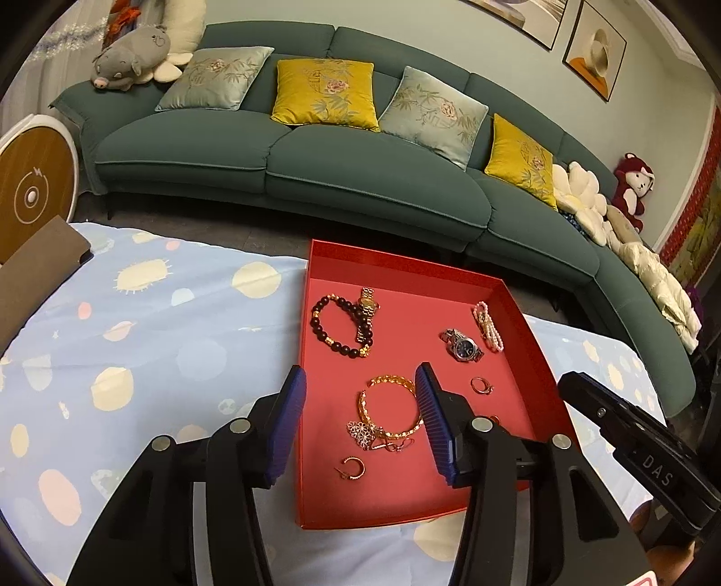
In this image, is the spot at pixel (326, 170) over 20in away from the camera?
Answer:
Yes.
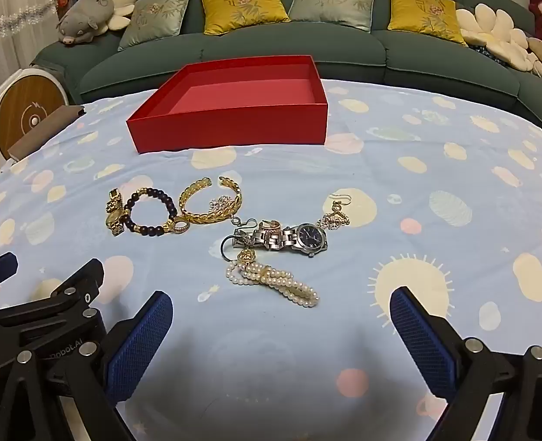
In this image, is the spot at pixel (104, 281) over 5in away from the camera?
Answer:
Yes.
